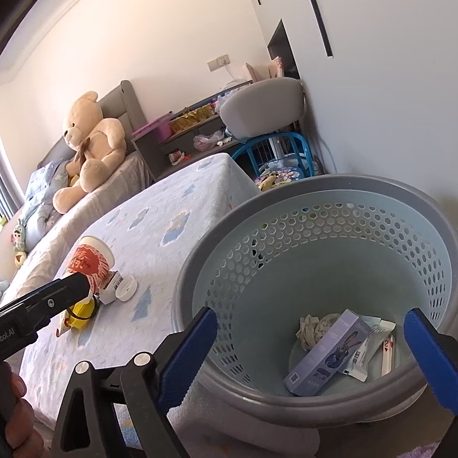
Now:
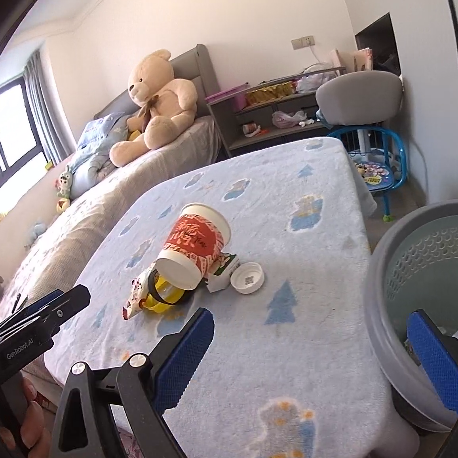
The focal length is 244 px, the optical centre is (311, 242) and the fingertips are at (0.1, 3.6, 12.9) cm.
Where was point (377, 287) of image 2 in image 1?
[178, 288]
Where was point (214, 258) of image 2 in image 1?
[101, 276]
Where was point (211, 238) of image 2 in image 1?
[94, 260]
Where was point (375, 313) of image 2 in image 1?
[174, 309]
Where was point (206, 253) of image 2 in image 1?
[92, 272]
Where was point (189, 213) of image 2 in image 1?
[81, 243]
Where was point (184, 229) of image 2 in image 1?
[76, 256]
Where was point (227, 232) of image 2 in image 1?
[109, 254]
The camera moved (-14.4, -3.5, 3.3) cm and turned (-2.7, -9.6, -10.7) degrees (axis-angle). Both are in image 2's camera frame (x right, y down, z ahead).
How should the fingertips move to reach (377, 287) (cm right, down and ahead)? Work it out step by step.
Match in image 1: (178, 288)
Lens distortion: too large to triangulate
Depth by eye ≈ 19.2 cm
Right of the camera ≈ 5.4 cm
Down from the camera ≈ 3.7 cm
From the fingertips = (right, down, depth) - fingertips = (5.4, 3.7, 19.2) - (0.1, 3.6, 12.9) = (5.3, 0.1, 6.3) cm
Between the fingers? no
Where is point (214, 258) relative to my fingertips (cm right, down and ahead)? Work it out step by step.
Match in image 1: (101, 276)
Lens distortion: too large to triangulate
Depth by eye ≈ 25.8 cm
Right of the camera ≈ -10.9 cm
Down from the camera ≈ 1.8 cm
From the fingertips = (right, down, depth) - fingertips = (-10.9, 1.8, 25.8) - (0.1, 3.6, 12.9) = (-11.0, -1.8, 12.9) cm
Between the fingers? no
